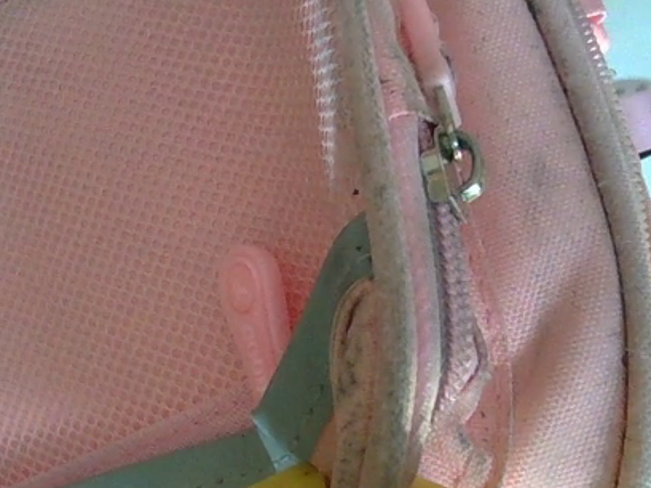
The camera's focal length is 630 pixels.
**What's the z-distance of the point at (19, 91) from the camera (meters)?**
0.123 meters

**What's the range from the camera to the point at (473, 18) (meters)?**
0.102 meters

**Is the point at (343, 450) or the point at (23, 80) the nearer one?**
The point at (343, 450)

